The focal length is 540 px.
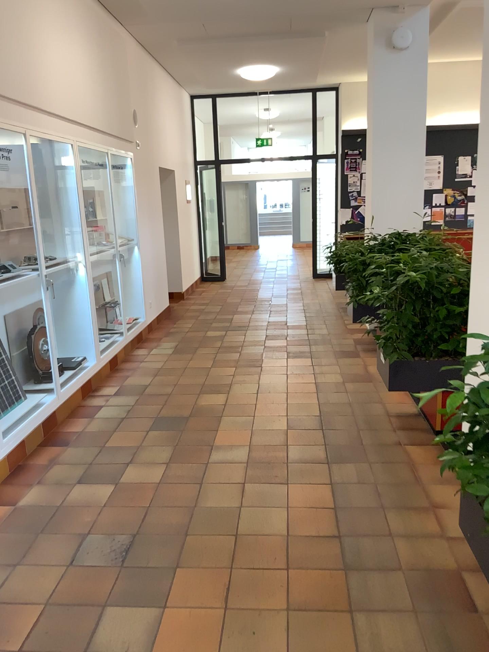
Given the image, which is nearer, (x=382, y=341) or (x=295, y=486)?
(x=295, y=486)

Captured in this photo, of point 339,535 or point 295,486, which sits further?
point 295,486

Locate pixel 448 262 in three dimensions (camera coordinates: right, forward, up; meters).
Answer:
(1.37, 3.63, 0.38)

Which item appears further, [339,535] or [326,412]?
[326,412]

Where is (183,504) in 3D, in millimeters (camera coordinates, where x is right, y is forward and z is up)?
(-328, 2963, -1012)

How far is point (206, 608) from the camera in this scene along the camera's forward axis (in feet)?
7.23

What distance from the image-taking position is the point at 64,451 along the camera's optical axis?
3656 mm

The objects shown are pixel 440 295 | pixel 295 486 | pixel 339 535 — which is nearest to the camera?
pixel 339 535

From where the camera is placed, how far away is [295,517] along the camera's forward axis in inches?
111

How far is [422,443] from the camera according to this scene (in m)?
3.55

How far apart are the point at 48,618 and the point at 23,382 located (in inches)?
91.7

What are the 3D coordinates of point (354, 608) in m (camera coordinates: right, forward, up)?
(0.44, 2.17, -1.16)

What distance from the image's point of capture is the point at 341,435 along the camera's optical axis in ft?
12.2

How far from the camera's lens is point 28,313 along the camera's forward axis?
4.44 m

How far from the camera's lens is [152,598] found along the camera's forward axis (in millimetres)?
2279

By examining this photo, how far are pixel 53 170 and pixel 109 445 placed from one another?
2.50 m

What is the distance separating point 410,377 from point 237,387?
1.62 meters

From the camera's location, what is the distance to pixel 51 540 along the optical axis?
2695mm

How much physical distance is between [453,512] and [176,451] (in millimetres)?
1742

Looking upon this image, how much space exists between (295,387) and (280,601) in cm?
251

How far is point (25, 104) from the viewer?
12.2 feet

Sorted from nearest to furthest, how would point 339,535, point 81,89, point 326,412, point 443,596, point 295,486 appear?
point 443,596 → point 339,535 → point 295,486 → point 326,412 → point 81,89

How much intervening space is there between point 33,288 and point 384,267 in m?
2.81
